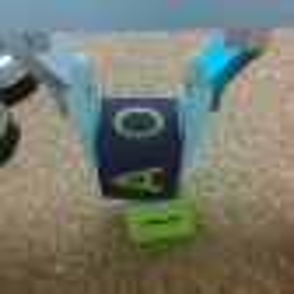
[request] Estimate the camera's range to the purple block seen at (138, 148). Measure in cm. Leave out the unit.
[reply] 16.6
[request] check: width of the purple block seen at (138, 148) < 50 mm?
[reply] Yes.
